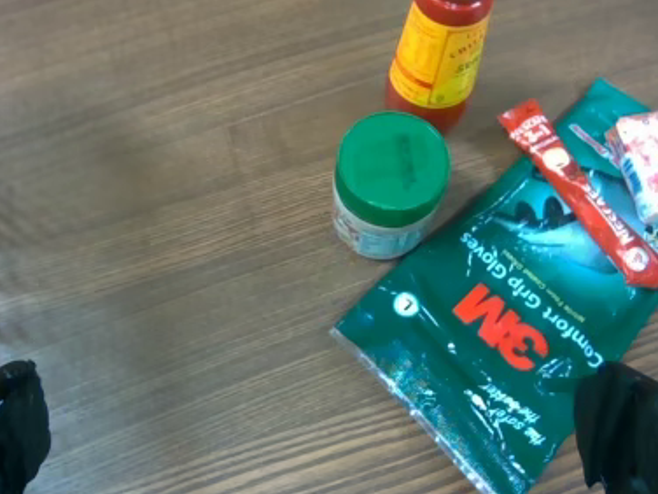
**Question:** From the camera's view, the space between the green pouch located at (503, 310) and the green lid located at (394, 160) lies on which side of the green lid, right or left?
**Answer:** right

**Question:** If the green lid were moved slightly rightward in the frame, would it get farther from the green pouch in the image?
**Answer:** no

